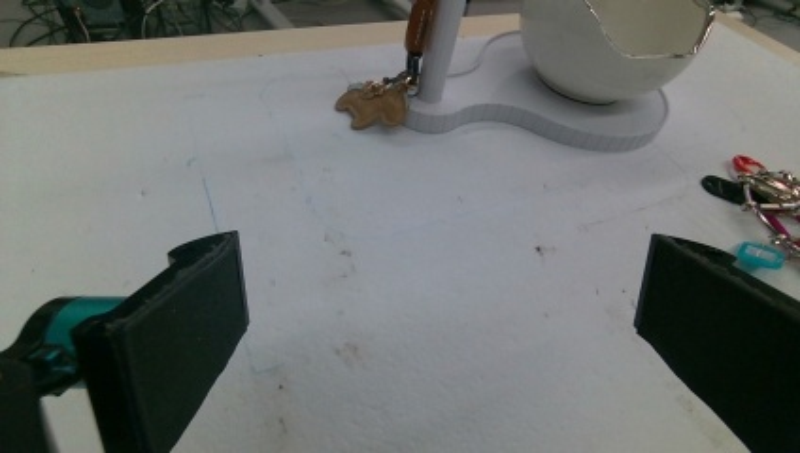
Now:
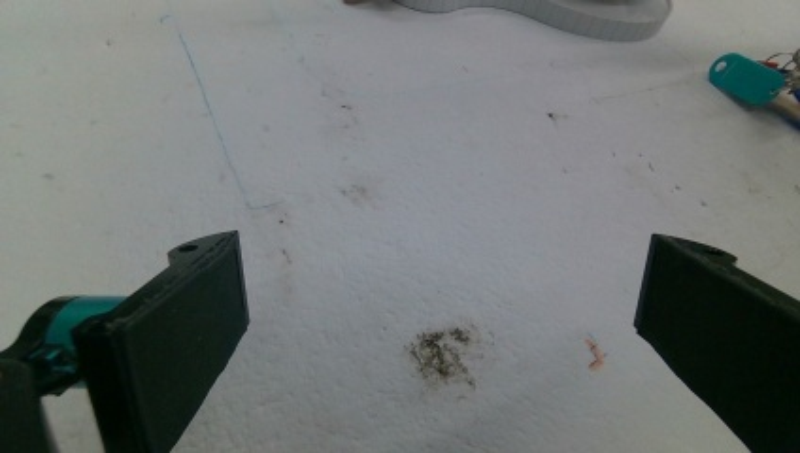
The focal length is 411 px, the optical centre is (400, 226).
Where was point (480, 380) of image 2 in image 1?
out of view
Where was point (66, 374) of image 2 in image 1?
on the gripper
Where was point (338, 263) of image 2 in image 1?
[328, 431]
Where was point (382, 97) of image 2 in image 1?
[379, 238]
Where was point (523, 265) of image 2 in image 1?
[496, 427]
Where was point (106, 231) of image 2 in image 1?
hidden
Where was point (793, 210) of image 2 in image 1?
hidden
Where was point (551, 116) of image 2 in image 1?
[539, 250]
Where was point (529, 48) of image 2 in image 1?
[524, 168]
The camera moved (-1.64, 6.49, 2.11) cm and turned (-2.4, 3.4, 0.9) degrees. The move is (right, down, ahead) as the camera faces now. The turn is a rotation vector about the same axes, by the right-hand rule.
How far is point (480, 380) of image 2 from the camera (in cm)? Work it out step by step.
In image 1: out of view, so can't triangulate
Estimated depth ≈ 13.3 cm
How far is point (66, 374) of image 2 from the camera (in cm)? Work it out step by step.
In image 1: it moves with the camera, so can't triangulate
Estimated depth ≈ 6.2 cm
